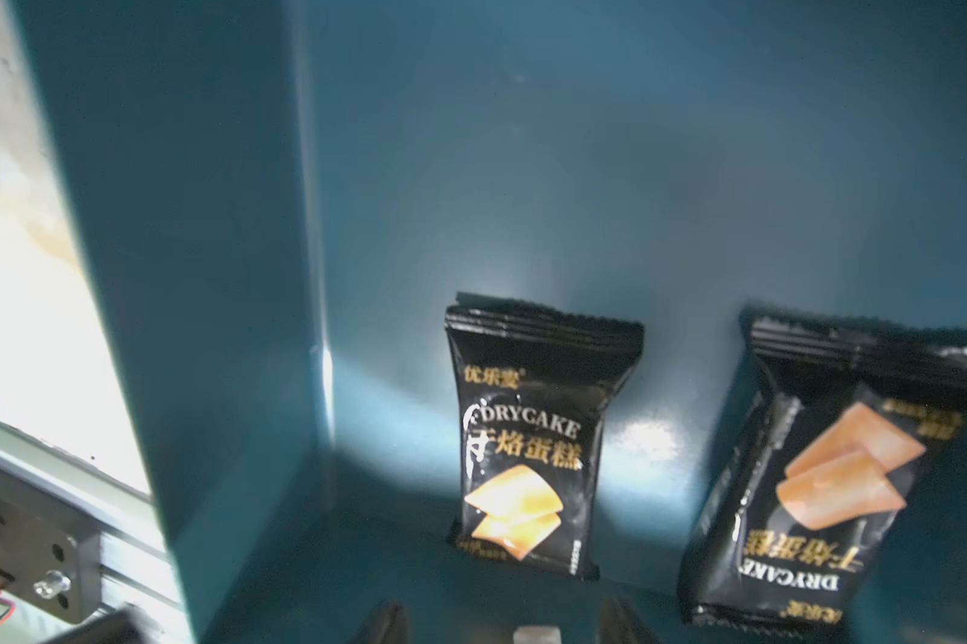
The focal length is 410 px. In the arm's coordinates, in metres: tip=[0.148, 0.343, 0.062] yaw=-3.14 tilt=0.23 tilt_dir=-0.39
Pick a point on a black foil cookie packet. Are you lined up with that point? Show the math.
Black foil cookie packet: at (531, 440)
Going straight down, the gripper lands at: (546, 500)
Offset right in the image: about -0.006 m
Offset up in the image: about 0.019 m
Image right, in the arm's axes = (cos(yaw), sin(yaw)) = (cos(-3.14), sin(-3.14)) = (-1.000, -0.002)
Image up, in the arm's axes = (-sin(yaw), cos(yaw)) = (0.002, -1.000)
Move = offset right * image right + offset up * image up = -0.006 * (-1.000, -0.002) + 0.019 * (0.002, -1.000) = (0.006, -0.019) m
Goal = tip + move = (0.148, 0.343) + (0.006, -0.019) = (0.154, 0.324) m
Length of the move = sqrt(0.006^2 + (-0.019)^2) = 0.01992 m
Lined up (within 0.02 m)? 0.01992 < 0.02, so yes
